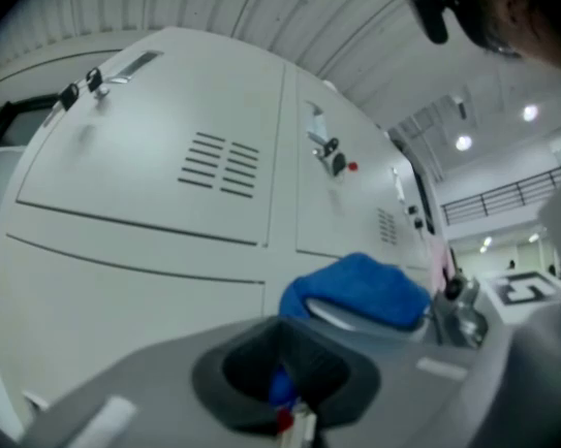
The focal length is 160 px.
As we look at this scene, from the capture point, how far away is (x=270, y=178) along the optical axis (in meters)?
0.159

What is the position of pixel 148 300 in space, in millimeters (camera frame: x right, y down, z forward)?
(-93, 52, 80)

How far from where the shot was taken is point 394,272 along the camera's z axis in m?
0.093

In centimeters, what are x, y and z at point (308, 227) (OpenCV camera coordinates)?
(3.0, 0.4, 16.6)

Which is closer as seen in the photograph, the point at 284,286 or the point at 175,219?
the point at 175,219

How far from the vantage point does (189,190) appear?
117 millimetres

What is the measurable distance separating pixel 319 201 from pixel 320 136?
12.2 centimetres

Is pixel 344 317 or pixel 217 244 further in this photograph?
pixel 217 244

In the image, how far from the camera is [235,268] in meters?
0.118

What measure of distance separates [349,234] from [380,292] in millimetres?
115

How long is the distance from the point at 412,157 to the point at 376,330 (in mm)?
5621

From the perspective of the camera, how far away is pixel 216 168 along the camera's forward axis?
0.438 ft

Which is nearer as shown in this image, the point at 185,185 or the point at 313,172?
the point at 185,185

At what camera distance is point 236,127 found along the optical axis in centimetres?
15.7

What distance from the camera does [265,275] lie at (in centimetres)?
12.8

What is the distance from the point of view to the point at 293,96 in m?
0.236

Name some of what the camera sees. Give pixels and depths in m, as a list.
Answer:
- cloth [360,291]: 0.095 m

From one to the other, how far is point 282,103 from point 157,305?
0.289 metres
